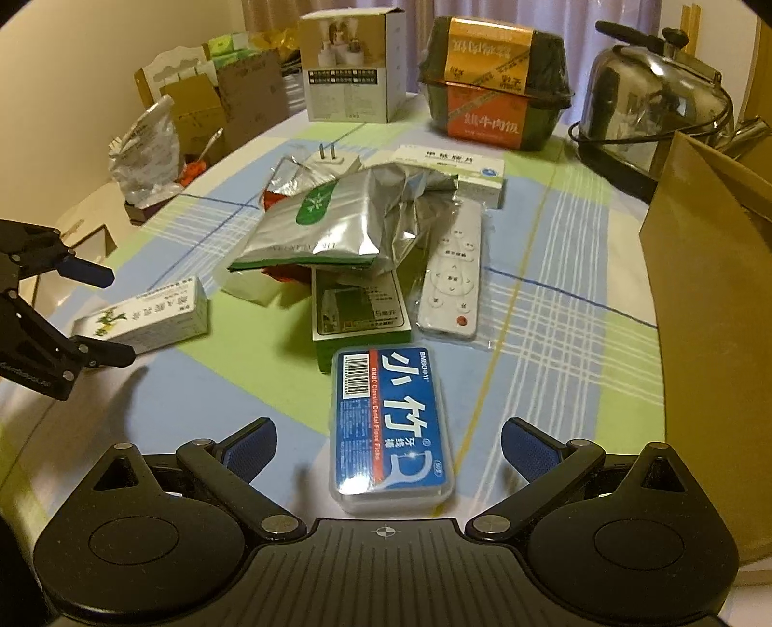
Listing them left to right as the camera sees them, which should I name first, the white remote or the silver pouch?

the silver pouch

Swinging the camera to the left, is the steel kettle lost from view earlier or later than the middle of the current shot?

earlier

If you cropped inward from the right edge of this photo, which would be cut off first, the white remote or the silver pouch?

the white remote

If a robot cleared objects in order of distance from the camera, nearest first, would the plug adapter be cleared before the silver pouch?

no

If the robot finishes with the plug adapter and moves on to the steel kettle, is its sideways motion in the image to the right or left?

right

